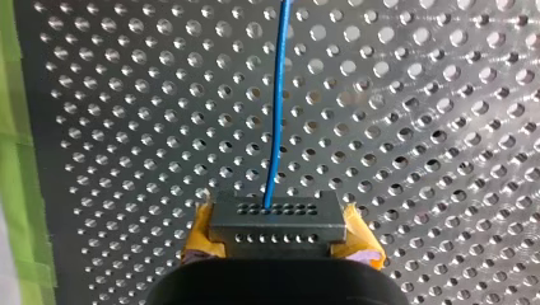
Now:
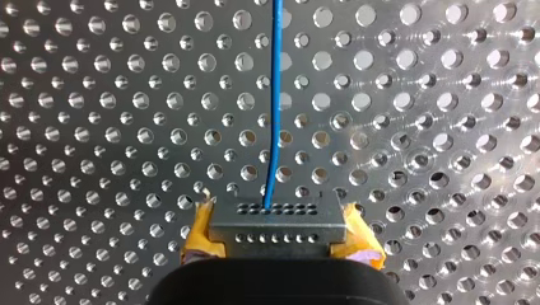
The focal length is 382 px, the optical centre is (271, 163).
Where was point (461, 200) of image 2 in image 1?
[456, 154]
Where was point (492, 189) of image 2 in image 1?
[481, 146]
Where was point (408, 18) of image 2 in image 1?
[425, 3]
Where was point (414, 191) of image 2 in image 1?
[418, 145]
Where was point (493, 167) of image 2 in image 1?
[484, 128]
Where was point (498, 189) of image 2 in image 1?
[486, 146]
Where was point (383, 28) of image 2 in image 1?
[405, 9]
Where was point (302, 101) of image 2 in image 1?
[332, 66]
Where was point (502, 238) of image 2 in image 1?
[485, 186]
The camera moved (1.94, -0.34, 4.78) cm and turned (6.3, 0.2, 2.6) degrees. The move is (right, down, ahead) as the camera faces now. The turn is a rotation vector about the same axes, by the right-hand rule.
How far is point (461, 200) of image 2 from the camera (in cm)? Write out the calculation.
In image 1: (456, 154)
Lens distortion: small
Without the rotation = (456, 154) rotated by (-6.3, -0.2, -2.6) degrees = (455, 188)
Shift in y = 188 - 200 = -12 px
Pixels from centre = 188 - 163 = 25 px
Depth = (focal length * move down - pixels from centre * move ahead) / shift = (382 * (-0.34) - 25 * 4.78) / (-12) = (-129.88 - 119.5) / (-12) = -249.38 / (-12) = 20.8 cm
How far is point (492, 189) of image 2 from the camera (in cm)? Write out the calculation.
In image 1: (481, 146)
Lens distortion: small
Without the rotation = (481, 146) rotated by (-6.3, -0.2, -2.6) degrees = (479, 179)
Shift in x = 479 - 492 = -13 px
Pixels from centre = 479 - 271 = 208 px
Depth = (focal length * move right - pixels from centre * move ahead) / shift = (382 * 1.94 - 208 * 4.78) / (-13) = (741.08 - 994.24) / (-13) = -253.16 / (-13) = 19.5 cm
